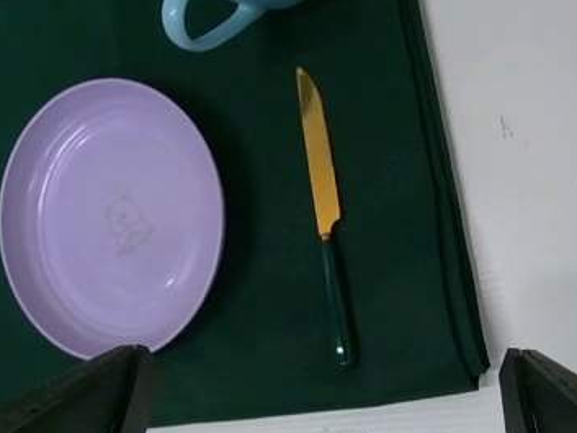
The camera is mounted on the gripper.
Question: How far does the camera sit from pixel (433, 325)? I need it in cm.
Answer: 37.4 cm

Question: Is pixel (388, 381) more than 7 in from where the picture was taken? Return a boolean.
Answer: True

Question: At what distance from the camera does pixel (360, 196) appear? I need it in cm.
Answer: 40.4 cm

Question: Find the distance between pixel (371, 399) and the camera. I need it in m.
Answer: 0.391 m

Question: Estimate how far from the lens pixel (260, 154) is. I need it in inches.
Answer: 17.3 in

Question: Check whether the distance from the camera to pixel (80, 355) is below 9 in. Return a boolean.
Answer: False

